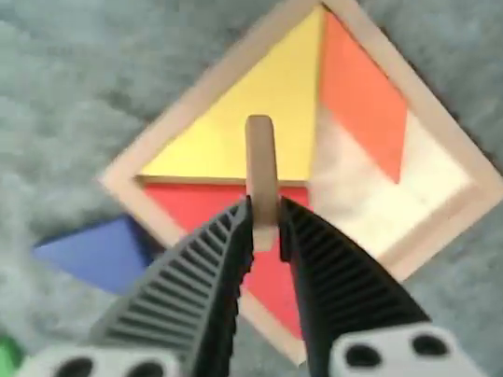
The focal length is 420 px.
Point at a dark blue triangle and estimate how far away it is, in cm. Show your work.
Location: (94, 249)
Opposite edges: (89, 226), (110, 292)
Size in the image = sqrt((110 - 89)^2 + (292 - 226)^2) = 69 px
Physical size ≈ 2.8 cm
Distance from the camera = focal length * physical size / size in the image = 420 * 2.8 / 69 = 17.0 cm
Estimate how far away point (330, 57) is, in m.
0.158
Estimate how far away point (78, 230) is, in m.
0.176
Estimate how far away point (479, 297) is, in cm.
19.6
